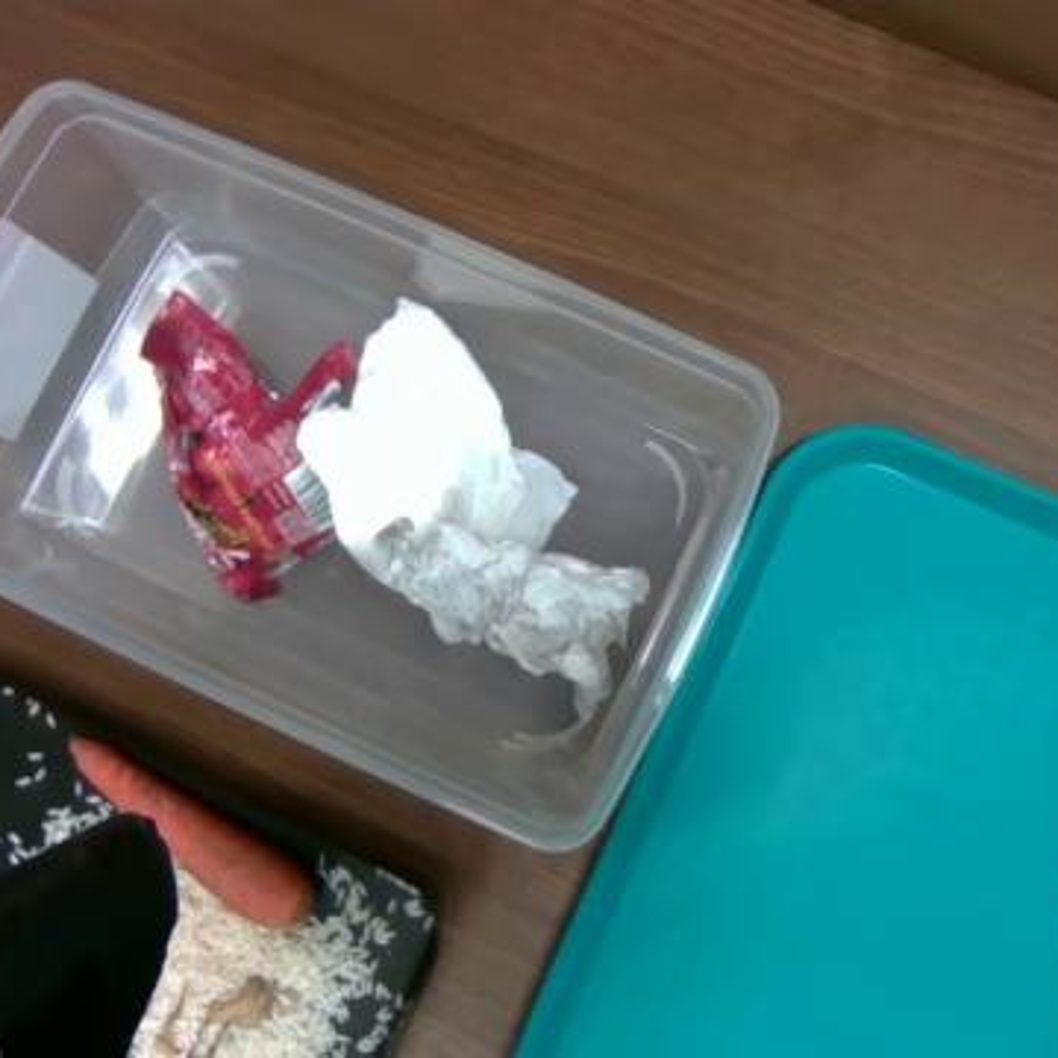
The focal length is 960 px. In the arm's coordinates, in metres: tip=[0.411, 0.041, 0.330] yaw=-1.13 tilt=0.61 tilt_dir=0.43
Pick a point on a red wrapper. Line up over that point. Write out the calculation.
Red wrapper: pixel (251, 489)
Spot straight below the gripper: (619, 728)
Gap right in the image ≈ -0.159 m
Gap up in the image ≈ 0.099 m
Image right, in the arm's axes = (cos(yaw), sin(yaw)) = (cos(-1.13), sin(-1.13)) = (0.427, -0.904)
Image up, in the arm's axes = (-sin(yaw), cos(yaw)) = (0.904, 0.427)
Move = gap right × image right + gap up × image up = -0.159 × (0.427, -0.904) + 0.099 × (0.904, 0.427) = (0.022, 0.186) m
Goal = tip + move = (0.411, 0.041) + (0.022, 0.186) = (0.433, 0.227) m
Distance to move = √(0.022² + 0.186²) = 0.187 m
Lined up before moving (within 0.02 m)? 0.187 ≥ 0.02, so no
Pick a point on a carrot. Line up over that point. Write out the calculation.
Carrot: pixel (245, 871)
Spot straight below the gripper: (619, 728)
Gap right in the image ≈ -0.156 m
Gap up in the image ≈ -0.061 m
Image right, in the arm's axes = (cos(yaw), sin(yaw)) = (cos(-1.13), sin(-1.13)) = (0.427, -0.904)
Image up, in the arm's axes = (-sin(yaw), cos(yaw)) = (0.904, 0.427)
Move = gap right × image right + gap up × image up = -0.156 × (0.427, -0.904) + (-0.061) × (0.904, 0.427) = (-0.122, 0.115) m
Goal = tip + move = (0.411, 0.041) + (-0.122, 0.115) = (0.289, 0.156) m
Distance to move = √((-0.122)² + 0.115²) = 0.168 m
Lined up before moving (within 0.02 m)? 0.168 ≥ 0.02, so no
